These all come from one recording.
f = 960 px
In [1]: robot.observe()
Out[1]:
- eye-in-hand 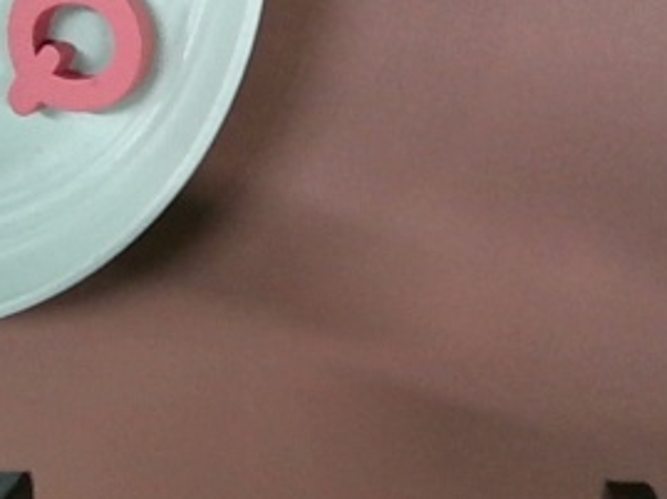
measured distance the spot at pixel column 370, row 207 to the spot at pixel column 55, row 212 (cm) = 8
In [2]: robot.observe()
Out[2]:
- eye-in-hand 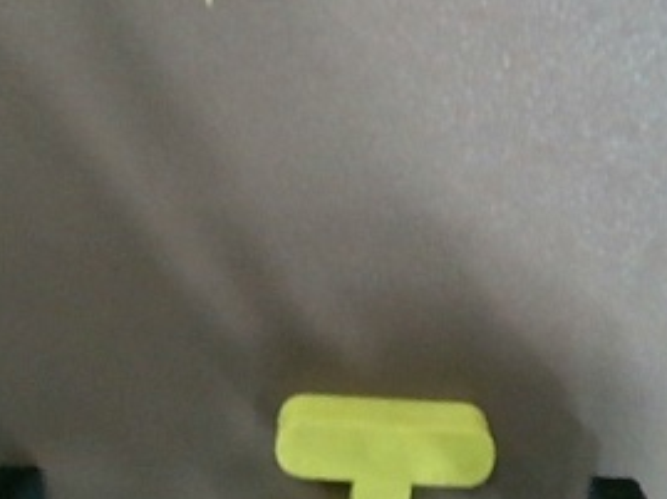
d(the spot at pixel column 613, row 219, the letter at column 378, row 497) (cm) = 5
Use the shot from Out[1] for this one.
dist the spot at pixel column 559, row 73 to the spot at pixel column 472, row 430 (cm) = 10
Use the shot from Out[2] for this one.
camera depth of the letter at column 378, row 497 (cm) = 14
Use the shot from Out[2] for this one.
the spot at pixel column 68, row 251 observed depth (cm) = 14
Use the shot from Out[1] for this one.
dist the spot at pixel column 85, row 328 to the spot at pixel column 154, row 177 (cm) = 6
